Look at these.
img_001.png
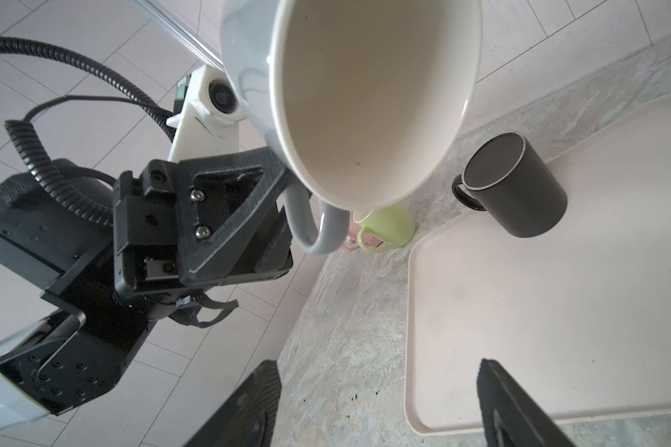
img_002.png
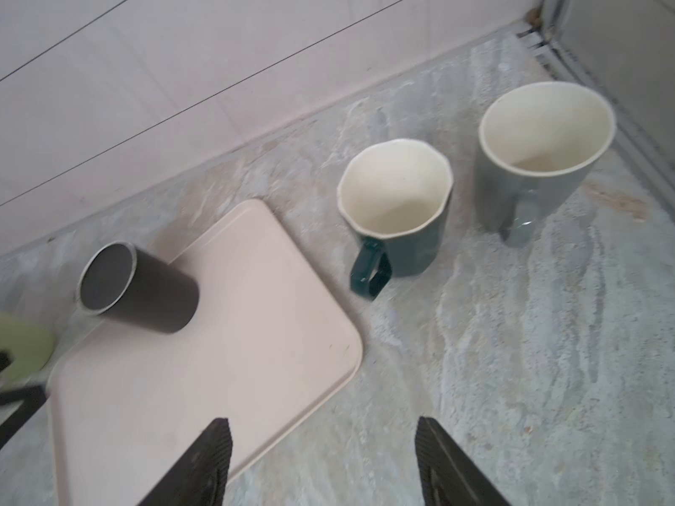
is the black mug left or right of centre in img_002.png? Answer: left
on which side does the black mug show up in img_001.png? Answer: right
